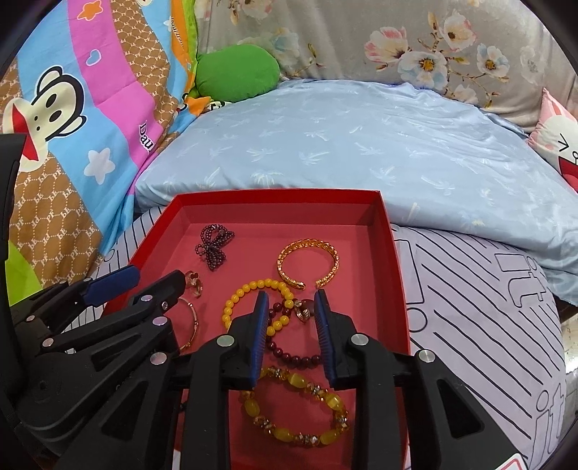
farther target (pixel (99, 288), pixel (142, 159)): pixel (142, 159)
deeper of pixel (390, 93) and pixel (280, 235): pixel (390, 93)
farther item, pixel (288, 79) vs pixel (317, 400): pixel (288, 79)
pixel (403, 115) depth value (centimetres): 44
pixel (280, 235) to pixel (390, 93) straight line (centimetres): 72
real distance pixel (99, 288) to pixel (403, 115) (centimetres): 64
